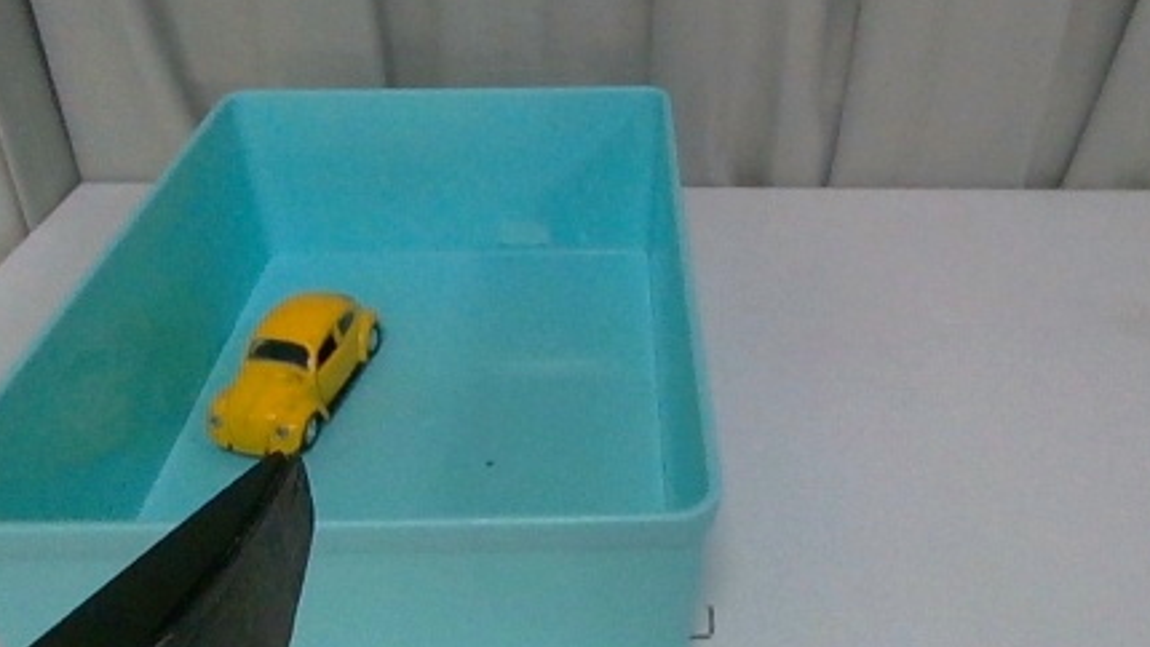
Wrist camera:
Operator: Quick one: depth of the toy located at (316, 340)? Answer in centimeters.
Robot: 47.4
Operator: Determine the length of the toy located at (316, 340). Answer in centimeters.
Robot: 8.3
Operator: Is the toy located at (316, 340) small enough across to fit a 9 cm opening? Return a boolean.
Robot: True
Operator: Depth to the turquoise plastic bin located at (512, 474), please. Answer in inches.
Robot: 18.1
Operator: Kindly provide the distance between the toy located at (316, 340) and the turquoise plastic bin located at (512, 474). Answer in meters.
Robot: 0.106
